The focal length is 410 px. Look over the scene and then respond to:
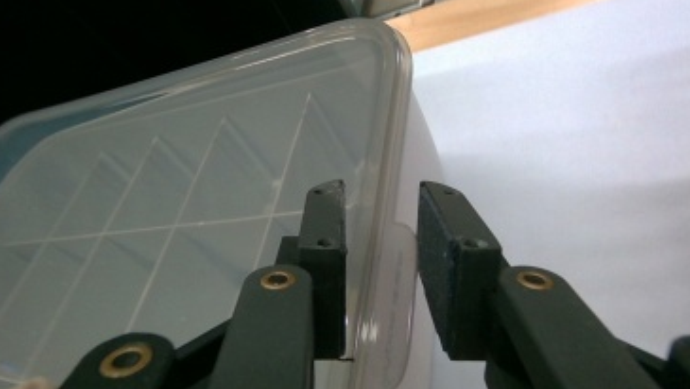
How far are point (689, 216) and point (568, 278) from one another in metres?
0.050

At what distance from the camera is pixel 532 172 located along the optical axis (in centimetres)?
19.4

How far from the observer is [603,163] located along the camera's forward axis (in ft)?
0.593

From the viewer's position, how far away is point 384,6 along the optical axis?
170.0cm

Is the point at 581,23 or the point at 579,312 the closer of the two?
the point at 579,312

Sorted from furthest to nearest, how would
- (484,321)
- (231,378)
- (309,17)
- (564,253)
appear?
(309,17)
(564,253)
(484,321)
(231,378)

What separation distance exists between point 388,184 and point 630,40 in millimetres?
186

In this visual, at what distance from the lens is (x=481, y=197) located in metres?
0.199

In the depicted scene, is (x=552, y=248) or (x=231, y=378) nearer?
(x=231, y=378)

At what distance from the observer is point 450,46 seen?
0.906 feet

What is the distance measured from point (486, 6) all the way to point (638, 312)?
0.252 metres

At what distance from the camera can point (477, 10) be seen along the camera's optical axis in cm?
31.6

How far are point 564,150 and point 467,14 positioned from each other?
17.3cm

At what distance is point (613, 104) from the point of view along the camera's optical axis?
195 millimetres

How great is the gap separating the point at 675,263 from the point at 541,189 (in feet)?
0.188

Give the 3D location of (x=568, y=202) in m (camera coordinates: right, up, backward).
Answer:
(0.097, -0.004, -0.178)

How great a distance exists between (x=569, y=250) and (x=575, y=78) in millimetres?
101

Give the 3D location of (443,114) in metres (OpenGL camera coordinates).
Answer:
(0.058, 0.048, -0.243)

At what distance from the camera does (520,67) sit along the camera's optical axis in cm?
23.6

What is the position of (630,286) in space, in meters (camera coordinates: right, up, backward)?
(0.105, -0.034, -0.150)

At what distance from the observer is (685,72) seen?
187 mm

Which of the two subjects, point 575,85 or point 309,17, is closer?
point 575,85

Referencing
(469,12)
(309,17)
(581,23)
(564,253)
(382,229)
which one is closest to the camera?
(382,229)
